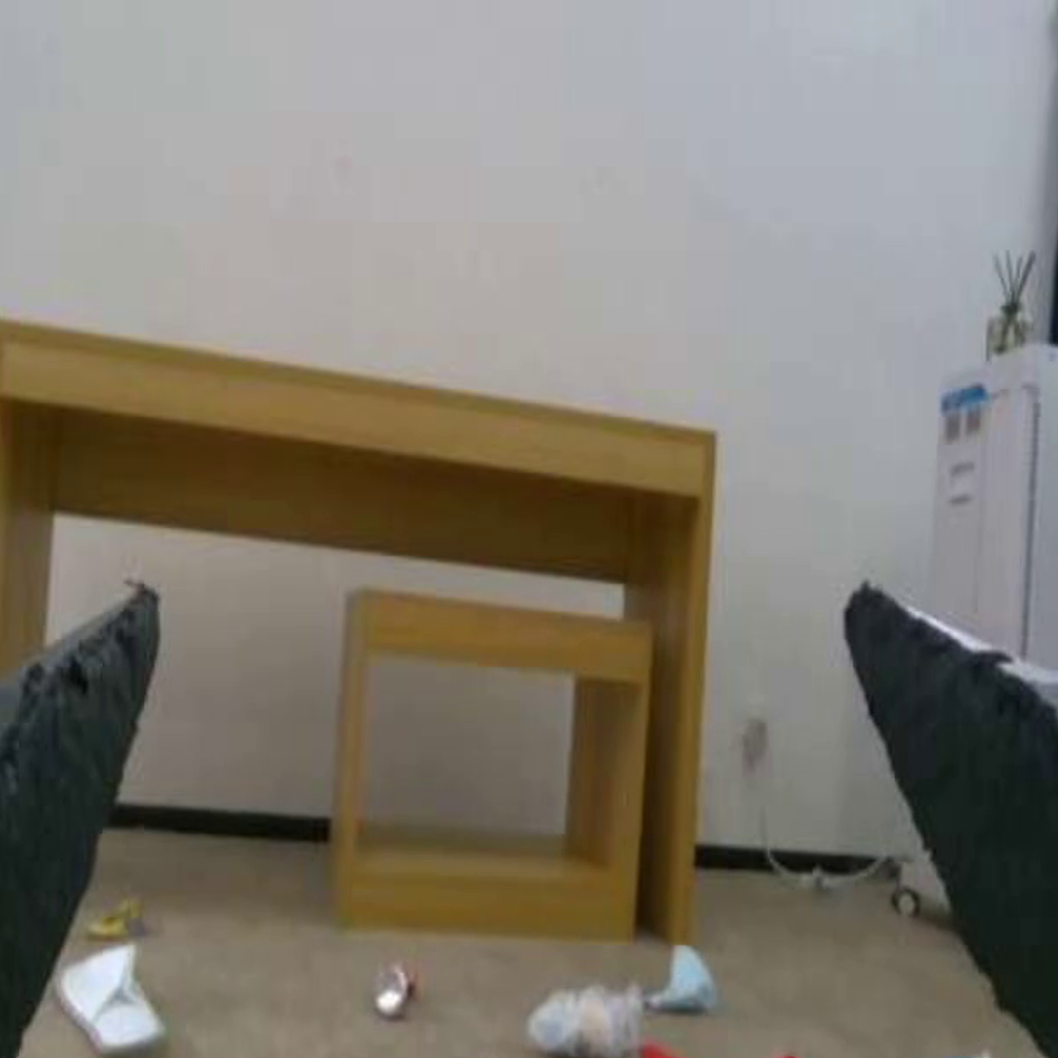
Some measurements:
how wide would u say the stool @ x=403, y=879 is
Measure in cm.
60.0 cm
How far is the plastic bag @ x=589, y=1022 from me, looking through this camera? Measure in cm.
112.3 cm
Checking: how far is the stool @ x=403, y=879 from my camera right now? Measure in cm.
154.7 cm
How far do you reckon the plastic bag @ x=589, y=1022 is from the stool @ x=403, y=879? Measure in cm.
50.4 cm
